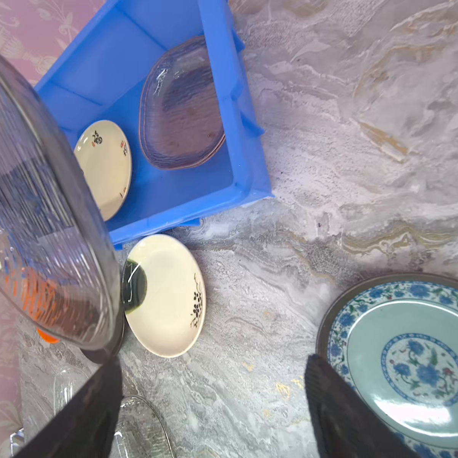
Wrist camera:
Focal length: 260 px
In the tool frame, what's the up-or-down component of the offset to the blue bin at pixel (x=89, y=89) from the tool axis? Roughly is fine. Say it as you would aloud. Up: three inches
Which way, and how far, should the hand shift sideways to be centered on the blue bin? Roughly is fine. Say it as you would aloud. Left: seven inches
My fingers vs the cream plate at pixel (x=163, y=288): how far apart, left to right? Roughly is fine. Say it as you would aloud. Left: three inches
